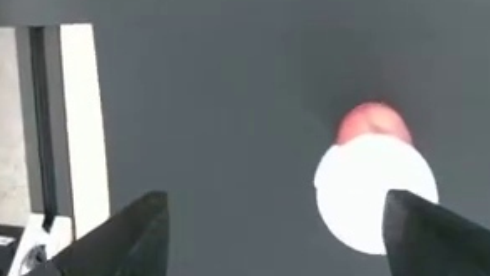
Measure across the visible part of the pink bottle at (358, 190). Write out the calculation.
Actual size: about 2.7 cm
Edges: (326, 223), (410, 139)
Size in pixels = sqrt((410 - 326)^2 + (223 - 139)^2) = 119 px
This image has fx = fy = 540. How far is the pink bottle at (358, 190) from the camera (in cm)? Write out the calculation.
Distance from the camera = focal length * actual size / size in pixels = 540 * 2.7 / 119 = 12.3 cm
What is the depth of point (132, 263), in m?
0.078
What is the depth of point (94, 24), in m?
0.198
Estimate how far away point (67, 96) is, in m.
0.207
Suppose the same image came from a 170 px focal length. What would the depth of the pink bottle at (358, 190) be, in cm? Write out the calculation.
Distance from the camera = focal length * actual size / size in pixels = 170 * 2.7 / 119 = 3.9 cm
